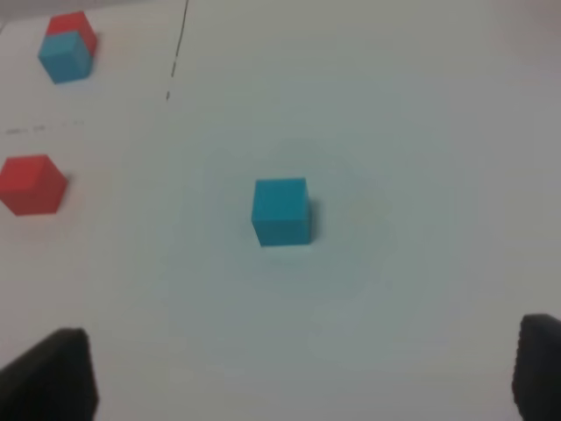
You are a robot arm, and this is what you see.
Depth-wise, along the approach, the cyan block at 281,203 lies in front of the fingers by 27.9 cm.
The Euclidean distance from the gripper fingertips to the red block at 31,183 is 41.8 cm.
